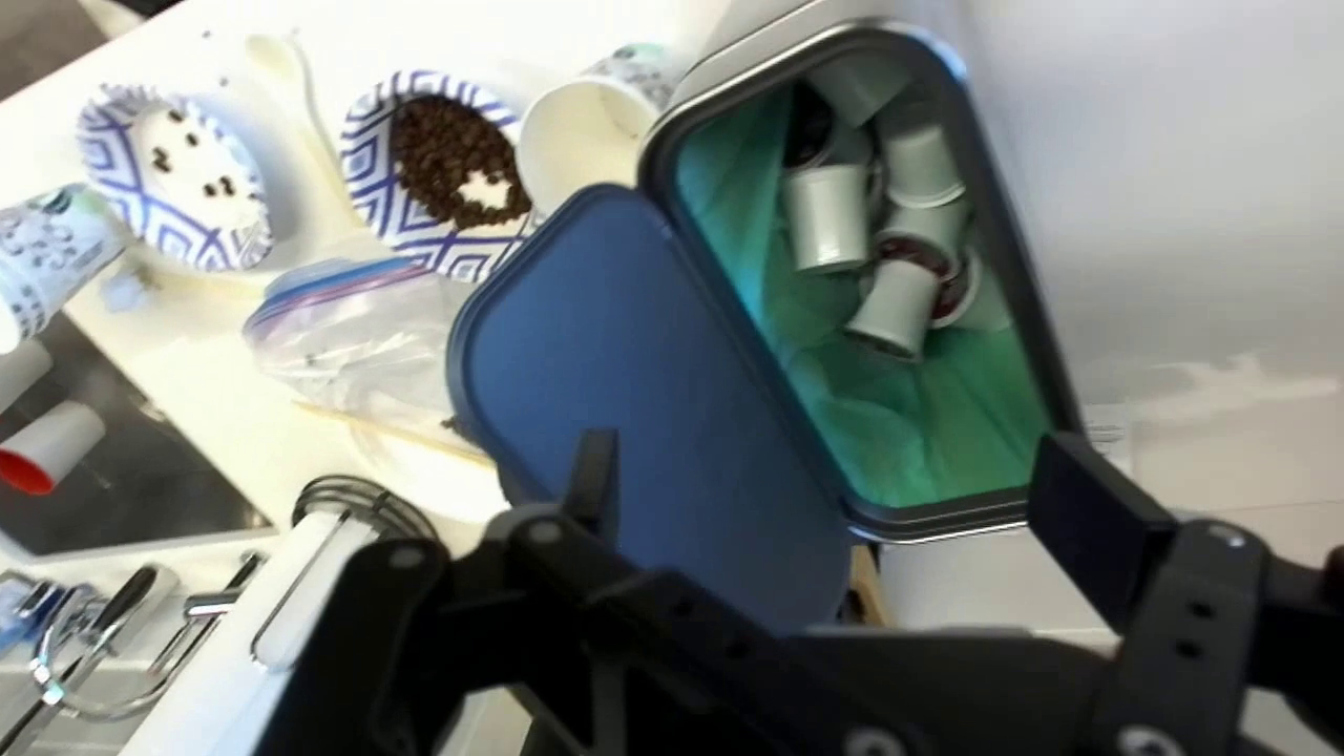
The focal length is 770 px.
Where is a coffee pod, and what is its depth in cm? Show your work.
Position in the image: (888, 323)
Endpoints: (879, 350), (921, 266)
Size in pixels = sqrt((921 - 879)^2 + (350 - 266)^2) = 94 px
Physical size ≈ 5.1 cm
Distance from the camera = focal length * physical size / size in pixels = 770 * 5.1 / 94 = 41.8 cm
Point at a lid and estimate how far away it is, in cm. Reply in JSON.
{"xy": [594, 344], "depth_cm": 27.0}
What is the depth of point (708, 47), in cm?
31.4
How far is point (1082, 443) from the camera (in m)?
0.15
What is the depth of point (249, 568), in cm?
97.4
